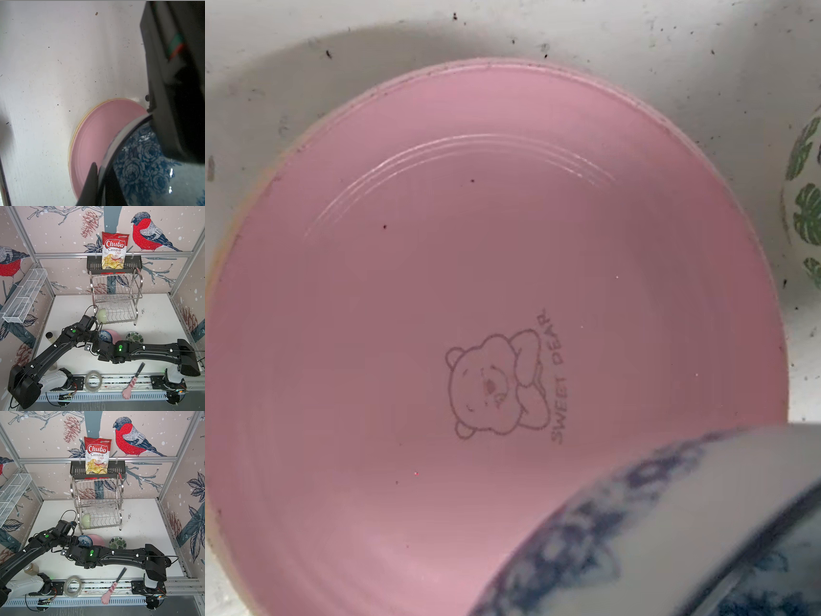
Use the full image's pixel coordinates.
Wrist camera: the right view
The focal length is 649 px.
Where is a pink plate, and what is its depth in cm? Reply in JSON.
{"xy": [453, 357], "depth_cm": 22.6}
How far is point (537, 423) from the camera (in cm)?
23.3
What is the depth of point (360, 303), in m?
0.22
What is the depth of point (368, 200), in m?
0.21
